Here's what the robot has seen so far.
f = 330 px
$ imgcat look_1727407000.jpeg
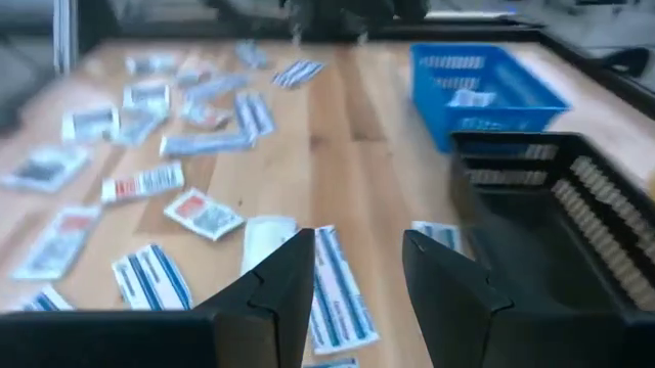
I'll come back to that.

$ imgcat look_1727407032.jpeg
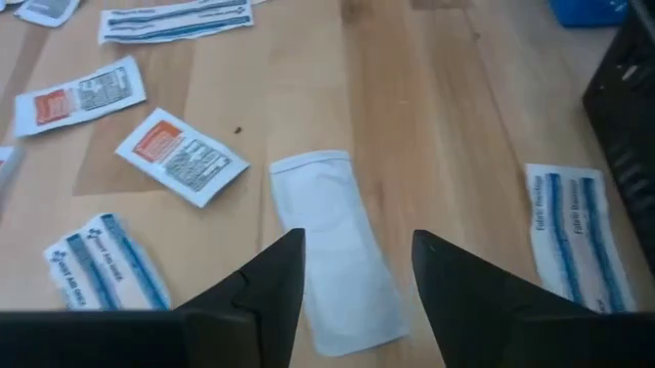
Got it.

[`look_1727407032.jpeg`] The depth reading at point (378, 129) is 164 millimetres.
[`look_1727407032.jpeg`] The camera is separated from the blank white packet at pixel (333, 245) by 138 millimetres.
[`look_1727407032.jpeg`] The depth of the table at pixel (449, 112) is 167 millimetres.
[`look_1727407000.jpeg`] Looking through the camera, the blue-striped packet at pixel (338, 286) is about 214 millimetres away.
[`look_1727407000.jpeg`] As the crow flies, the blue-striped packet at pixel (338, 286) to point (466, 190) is 107 millimetres.
